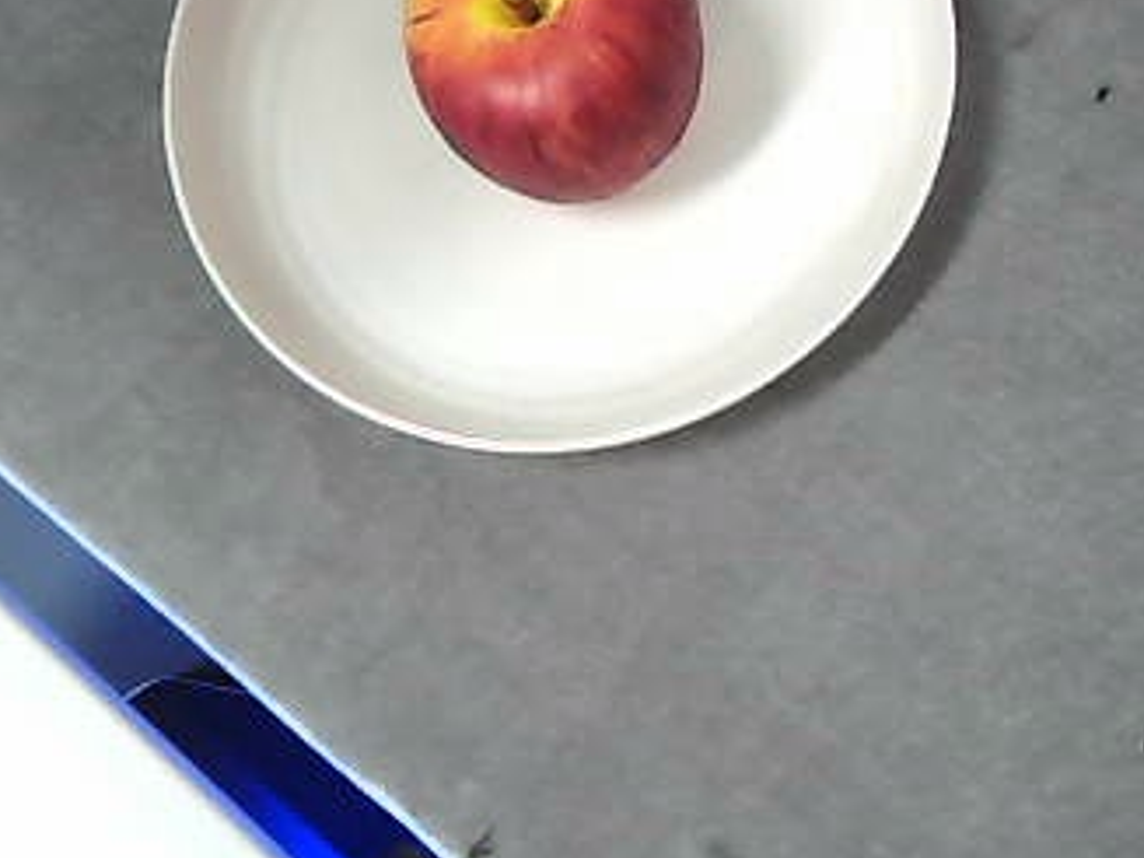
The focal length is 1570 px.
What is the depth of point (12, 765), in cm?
40.3
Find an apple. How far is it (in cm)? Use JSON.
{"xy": [558, 33], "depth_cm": 35.8}
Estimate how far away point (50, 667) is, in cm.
40.8
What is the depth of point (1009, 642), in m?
0.381
